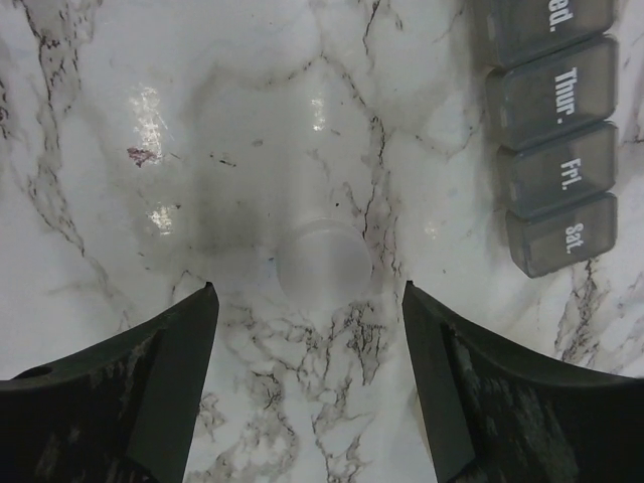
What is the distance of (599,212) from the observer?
0.152m

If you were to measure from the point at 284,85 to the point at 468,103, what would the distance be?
70mm

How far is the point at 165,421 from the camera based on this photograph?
3.92 inches

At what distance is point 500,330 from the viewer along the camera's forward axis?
0.673ft

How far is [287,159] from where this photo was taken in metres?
0.151

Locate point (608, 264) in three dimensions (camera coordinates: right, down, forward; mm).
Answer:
(142, 10, 195)

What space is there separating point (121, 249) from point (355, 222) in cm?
9.6

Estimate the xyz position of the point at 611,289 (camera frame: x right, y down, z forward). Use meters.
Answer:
(0.149, 0.024, 0.203)

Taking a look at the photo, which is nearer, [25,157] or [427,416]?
[427,416]

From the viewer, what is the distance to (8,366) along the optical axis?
0.175 m

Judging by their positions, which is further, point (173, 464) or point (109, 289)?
point (109, 289)

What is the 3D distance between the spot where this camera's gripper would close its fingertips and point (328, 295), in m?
0.030

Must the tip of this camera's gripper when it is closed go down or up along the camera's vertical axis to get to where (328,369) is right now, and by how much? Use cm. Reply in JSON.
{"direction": "down", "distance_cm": 4.5}

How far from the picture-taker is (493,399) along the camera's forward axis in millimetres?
68

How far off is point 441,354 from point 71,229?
14.2 centimetres

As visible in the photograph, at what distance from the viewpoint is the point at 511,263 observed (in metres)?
0.187

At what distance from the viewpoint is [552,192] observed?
0.146 meters

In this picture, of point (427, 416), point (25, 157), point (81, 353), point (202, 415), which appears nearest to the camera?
point (81, 353)

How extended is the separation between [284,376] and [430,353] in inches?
4.34

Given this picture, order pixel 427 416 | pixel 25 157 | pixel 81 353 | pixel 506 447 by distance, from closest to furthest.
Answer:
pixel 506 447
pixel 81 353
pixel 427 416
pixel 25 157

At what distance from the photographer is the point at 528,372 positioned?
6.7cm

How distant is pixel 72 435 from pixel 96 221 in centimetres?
10.7

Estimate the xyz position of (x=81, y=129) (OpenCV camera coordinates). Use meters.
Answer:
(-0.085, -0.040, 0.136)

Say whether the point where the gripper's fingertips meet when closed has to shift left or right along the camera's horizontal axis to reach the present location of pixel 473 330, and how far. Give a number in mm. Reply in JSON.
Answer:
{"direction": "right", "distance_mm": 43}

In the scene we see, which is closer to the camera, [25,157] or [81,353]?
[81,353]

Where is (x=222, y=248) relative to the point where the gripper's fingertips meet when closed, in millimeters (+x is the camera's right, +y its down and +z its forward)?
(-36, -18, 14)

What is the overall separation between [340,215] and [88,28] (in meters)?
0.107
